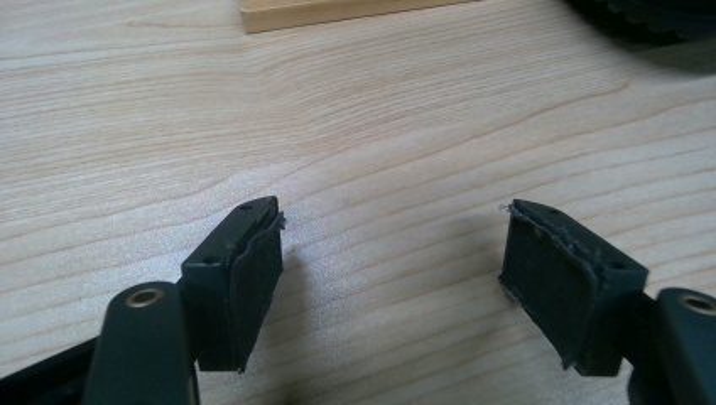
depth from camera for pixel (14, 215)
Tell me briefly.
About 11.5 cm.
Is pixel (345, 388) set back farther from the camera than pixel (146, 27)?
no
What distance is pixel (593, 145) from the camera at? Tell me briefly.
The depth is 13.1 cm.
